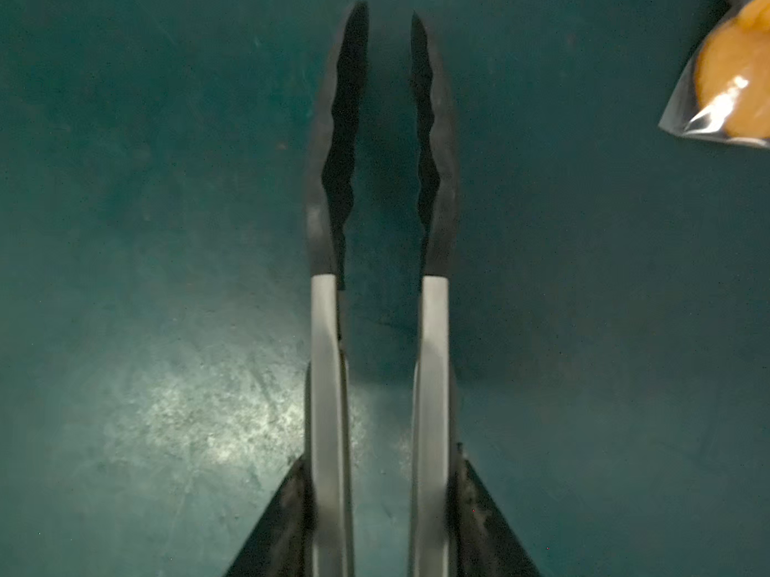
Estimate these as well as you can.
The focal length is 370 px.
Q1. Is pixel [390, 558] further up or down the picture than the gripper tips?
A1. down

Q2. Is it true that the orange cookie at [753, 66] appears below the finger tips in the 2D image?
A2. no

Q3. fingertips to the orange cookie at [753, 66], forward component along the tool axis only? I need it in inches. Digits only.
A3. 3.6

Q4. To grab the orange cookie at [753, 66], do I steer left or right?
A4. right

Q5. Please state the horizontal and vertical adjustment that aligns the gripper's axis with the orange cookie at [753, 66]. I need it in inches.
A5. 5.4 to the right / 3.5 up

